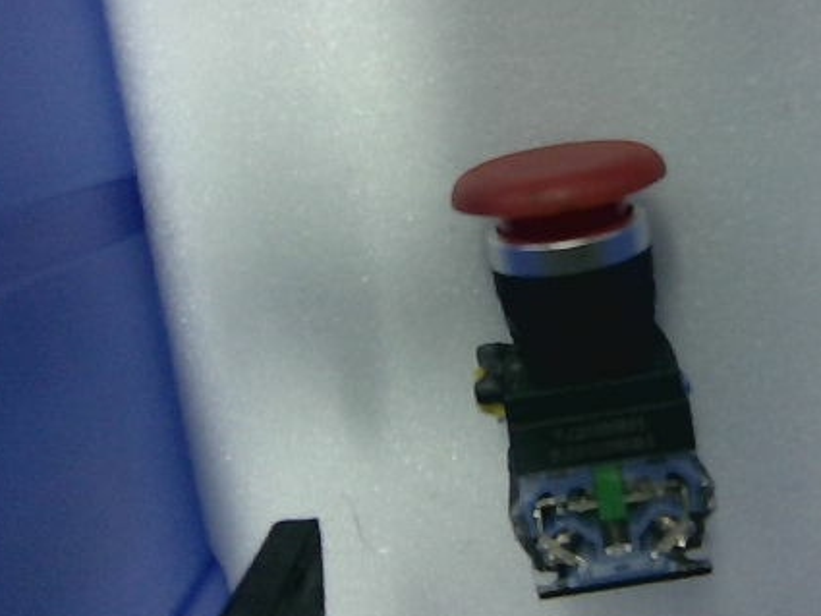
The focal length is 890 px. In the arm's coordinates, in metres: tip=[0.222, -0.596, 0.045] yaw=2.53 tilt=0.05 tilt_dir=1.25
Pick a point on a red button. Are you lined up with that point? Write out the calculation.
Red button: pixel (557, 192)
Where the gripper would land: (596, 495)
Gap right in the image ≈ -0.007 m
Gap up in the image ≈ 0.061 m
Image right, in the arm's axes = (cos(yaw), sin(yaw)) = (cos(2.53), sin(2.53)) = (-0.819, 0.574)
Image up, in the arm's axes = (-sin(yaw), cos(yaw)) = (-0.574, -0.819)
Move = gap right × image right + gap up × image up = -0.007 × (-0.819, 0.574) + 0.061 × (-0.574, -0.819) = (-0.029, -0.054) m
Target = tip + move = (0.222, -0.596) + (-0.029, -0.054) = (0.193, -0.650) m
Distance to move = √((-0.029)² + (-0.054)²) = 0.061 m
Lined up (within 0.02 m)? 0.061 ≥ 0.02, so no
